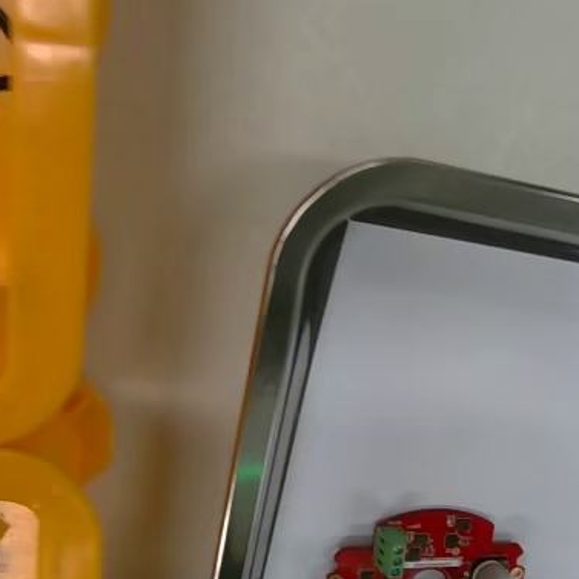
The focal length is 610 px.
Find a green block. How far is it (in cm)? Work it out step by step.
Position in the image: (390, 545)
Edge pixels: (389, 526), (389, 578)
Size in pixels = 578 - 526 = 52 px
True size ≈ 2.1 cm
Depth = focal length · true size / size in pixels = 610 · 2.1 / 52 = 24.6 cm
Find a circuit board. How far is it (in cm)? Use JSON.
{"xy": [407, 573], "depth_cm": 25.9}
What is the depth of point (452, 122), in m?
0.20
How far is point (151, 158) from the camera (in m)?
0.19
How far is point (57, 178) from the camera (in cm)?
12.5
